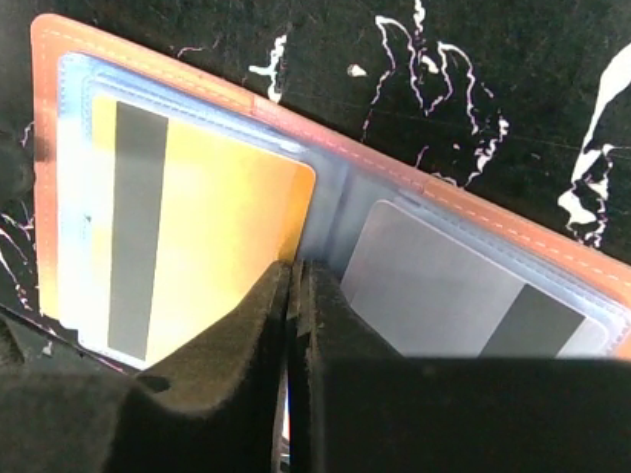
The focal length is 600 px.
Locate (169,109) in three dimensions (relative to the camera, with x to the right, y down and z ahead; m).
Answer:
(-0.034, -0.030, 0.140)

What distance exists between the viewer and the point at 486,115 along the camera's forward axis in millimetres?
115

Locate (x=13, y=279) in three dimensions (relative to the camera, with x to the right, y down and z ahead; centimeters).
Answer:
(-10.9, 1.5, 22.0)

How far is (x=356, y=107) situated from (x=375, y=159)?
0.039ft

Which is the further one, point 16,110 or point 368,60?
point 16,110

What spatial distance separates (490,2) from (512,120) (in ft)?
0.073

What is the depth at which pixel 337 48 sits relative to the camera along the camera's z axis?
121mm

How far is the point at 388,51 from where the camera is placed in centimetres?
11.7

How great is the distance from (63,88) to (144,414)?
12.9cm

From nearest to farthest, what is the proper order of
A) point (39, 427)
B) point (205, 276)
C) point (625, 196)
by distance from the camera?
point (39, 427)
point (625, 196)
point (205, 276)

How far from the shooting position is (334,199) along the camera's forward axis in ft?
0.439

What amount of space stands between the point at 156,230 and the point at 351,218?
55 mm

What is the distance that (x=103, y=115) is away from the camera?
14.8 cm

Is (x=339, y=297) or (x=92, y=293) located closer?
(x=339, y=297)

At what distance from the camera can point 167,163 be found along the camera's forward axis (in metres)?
0.146

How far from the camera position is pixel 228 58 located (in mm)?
133

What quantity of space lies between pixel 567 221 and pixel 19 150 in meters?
0.130

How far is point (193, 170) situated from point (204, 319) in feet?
0.148

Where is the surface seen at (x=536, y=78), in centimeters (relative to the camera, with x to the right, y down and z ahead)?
(4.0, -2.9, 10.7)

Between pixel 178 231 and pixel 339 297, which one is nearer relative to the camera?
pixel 339 297

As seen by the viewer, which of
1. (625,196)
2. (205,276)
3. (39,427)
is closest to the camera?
(39,427)

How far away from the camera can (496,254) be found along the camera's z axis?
0.404 ft

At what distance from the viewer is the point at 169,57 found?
0.139 meters
